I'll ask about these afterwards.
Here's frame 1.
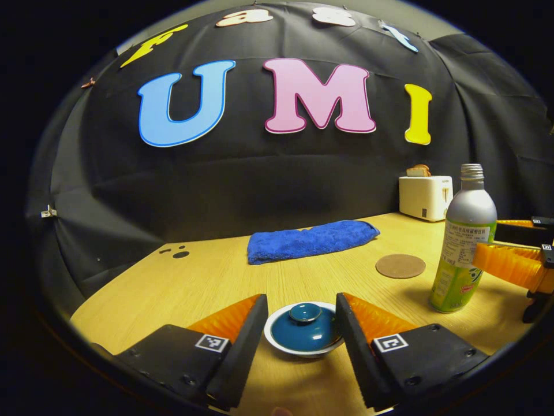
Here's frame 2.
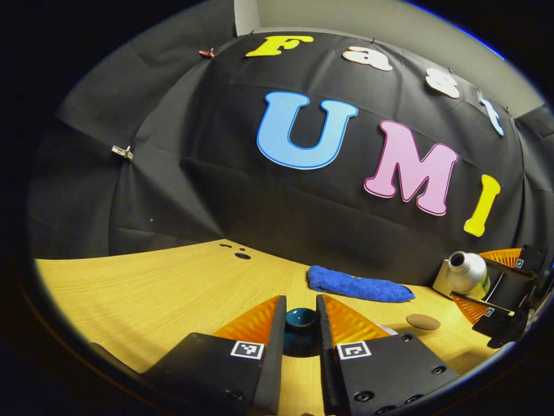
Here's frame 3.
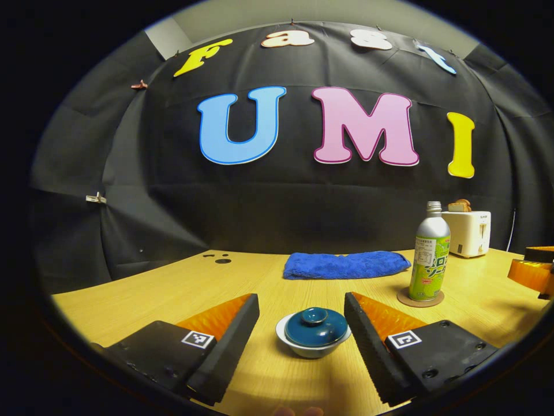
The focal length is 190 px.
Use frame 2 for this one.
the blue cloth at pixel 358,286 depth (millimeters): 399
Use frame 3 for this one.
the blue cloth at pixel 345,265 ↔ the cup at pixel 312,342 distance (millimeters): 294
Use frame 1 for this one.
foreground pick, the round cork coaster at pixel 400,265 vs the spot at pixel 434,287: spot at pixel 434,287
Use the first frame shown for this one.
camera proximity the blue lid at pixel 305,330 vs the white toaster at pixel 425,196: blue lid
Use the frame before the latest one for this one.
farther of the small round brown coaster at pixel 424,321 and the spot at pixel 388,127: spot at pixel 388,127
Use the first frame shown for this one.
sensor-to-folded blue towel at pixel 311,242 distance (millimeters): 388
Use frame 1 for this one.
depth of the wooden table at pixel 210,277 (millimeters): 318
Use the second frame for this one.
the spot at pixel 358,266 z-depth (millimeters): 558
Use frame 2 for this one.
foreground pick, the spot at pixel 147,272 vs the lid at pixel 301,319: lid at pixel 301,319
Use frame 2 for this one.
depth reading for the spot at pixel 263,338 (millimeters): 69
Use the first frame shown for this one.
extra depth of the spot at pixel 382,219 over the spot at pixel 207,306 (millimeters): 336
